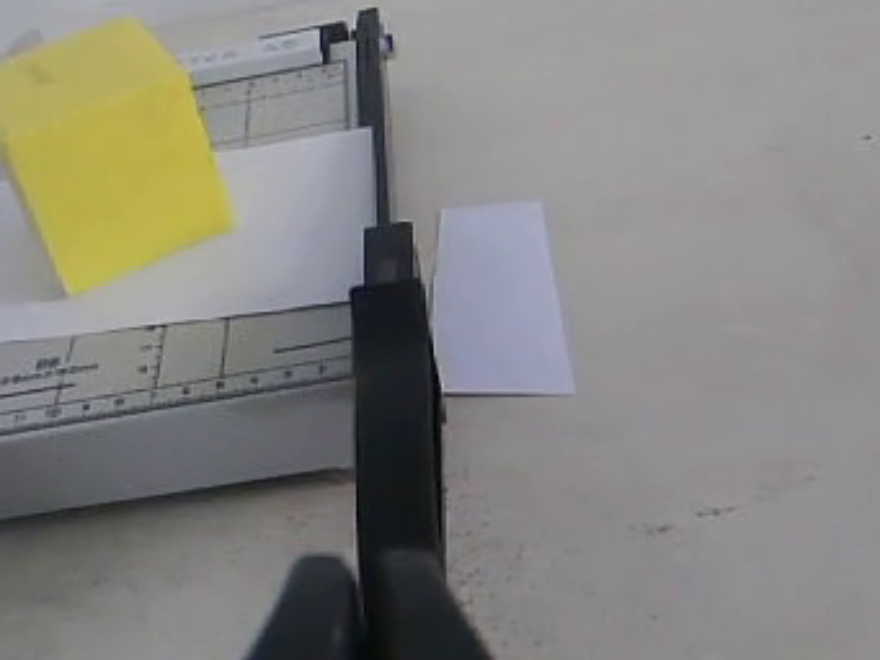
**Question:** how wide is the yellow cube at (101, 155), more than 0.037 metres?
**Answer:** Yes.

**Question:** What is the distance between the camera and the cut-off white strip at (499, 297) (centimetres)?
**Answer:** Approx. 43.2 centimetres.

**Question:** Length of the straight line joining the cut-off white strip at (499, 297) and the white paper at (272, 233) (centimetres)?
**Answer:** Approx. 8.0 centimetres.

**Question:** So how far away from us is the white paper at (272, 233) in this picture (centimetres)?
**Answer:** Approx. 42.2 centimetres.

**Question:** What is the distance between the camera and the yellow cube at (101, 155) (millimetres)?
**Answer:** Approx. 395 millimetres.

